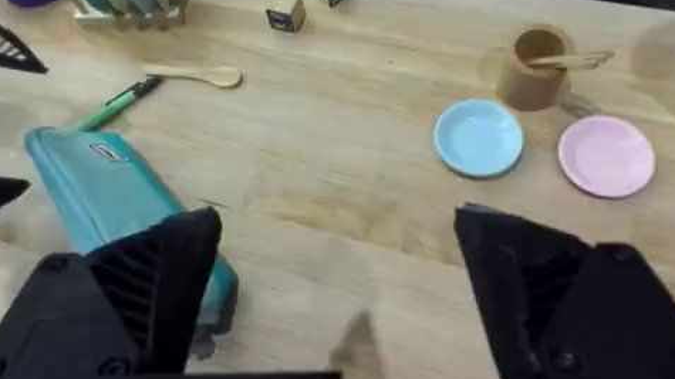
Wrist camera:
Prompt: Could you tell me whether the pink plate located at (606, 158) would fit into a gap 20 centimetres wide?
A. No
B. Yes
Response: B

Prompt: What is the Euclidean distance between the green pen located at (107, 107) and the bag located at (117, 203)?
A. 17 centimetres
B. 31 centimetres
Response: A

Prompt: Not the pixel distance, the real one: how far is the wooden cup located at (537, 64) from the pink plate located at (606, 158)?
A. 18 centimetres
B. 10 centimetres
Response: B

Prompt: What's the distance to the plate rack located at (135, 17) from the camera position?
A. 58 centimetres
B. 128 centimetres
Response: A

Prompt: Which is nearer to the camera, would you say: the bag located at (117, 203) or the green pen located at (107, 107)?
A. the bag
B. the green pen
Response: A

